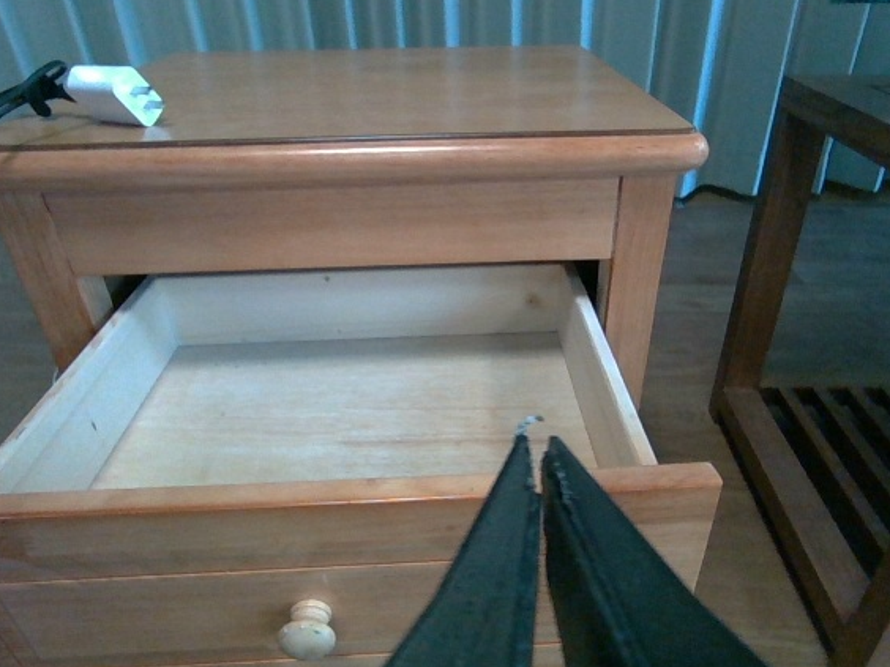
Operator: Measured only along the gripper's pointing direction, how far away from the fingertips is the drawer at pixel (346, 500)?
Robot: 4.3in
Operator: Does pointing the jaws straight at the drawer at pixel (346, 500) require an upward or a downward shift in the gripper camera image?
Robot: Down
Operator: how much do we shift the wrist sideways to center the fingers on the drawer at pixel (346, 500)
Robot: 2.4in to the left
